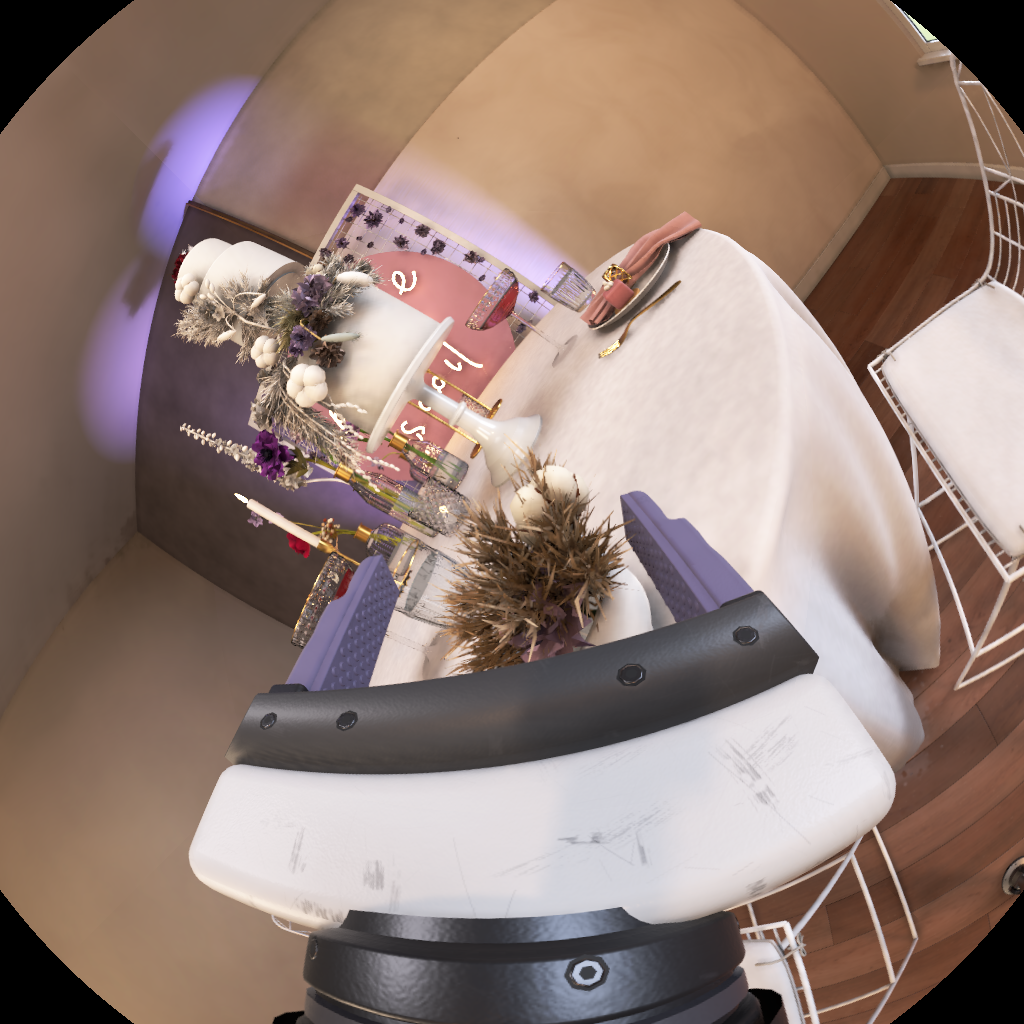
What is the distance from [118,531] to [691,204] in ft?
14.683

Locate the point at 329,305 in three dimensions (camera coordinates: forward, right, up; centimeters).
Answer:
(37.7, -21.8, 24.7)

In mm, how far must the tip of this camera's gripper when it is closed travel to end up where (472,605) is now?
37

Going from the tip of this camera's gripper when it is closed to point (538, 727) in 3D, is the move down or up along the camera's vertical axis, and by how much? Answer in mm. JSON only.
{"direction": "down", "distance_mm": 18}

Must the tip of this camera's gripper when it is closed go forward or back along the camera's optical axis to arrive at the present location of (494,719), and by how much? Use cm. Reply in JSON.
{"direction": "back", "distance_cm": 9.8}

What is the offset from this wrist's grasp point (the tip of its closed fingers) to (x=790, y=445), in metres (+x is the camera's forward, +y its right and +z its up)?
(0.018, 0.156, 0.050)

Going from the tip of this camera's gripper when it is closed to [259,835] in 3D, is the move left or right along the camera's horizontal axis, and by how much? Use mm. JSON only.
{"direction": "left", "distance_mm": 36}

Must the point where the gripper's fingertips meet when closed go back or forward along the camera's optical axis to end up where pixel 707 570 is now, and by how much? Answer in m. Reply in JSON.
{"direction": "back", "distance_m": 0.063}

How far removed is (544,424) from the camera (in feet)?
1.793

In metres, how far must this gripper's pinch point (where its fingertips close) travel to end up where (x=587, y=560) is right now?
0.037

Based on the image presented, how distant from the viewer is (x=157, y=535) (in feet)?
7.599

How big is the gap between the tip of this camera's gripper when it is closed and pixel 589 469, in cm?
22.5

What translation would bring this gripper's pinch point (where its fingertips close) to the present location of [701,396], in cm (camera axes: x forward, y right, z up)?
(10.1, 14.4, 10.0)

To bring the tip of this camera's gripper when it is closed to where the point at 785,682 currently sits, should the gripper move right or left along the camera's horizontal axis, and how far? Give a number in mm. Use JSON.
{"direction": "right", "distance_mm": 45}

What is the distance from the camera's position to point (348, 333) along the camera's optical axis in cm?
37.9

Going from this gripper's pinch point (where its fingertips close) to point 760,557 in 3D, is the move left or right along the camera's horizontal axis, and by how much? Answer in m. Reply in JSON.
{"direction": "right", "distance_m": 0.123}

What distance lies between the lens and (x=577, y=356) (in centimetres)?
57.9

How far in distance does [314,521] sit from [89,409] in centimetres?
175.1

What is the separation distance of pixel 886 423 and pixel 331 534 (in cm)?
182.0

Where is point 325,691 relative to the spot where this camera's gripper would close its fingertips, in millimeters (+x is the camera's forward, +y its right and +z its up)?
(-86, -35, -23)
